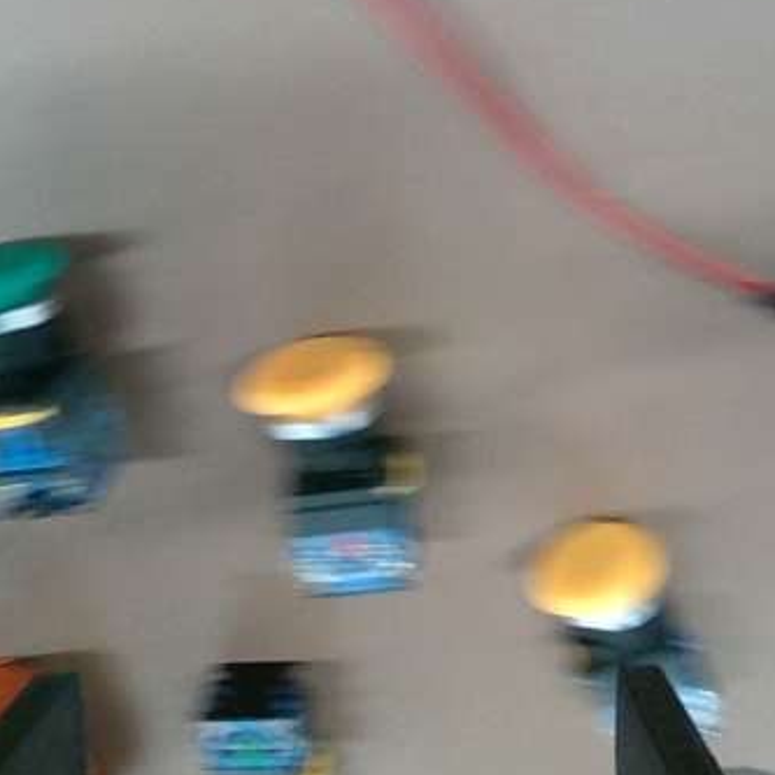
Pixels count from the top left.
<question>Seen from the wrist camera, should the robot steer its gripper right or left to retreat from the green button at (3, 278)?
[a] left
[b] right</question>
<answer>b</answer>
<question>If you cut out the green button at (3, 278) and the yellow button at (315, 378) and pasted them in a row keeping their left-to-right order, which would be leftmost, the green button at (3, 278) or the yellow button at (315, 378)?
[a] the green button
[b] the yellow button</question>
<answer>a</answer>
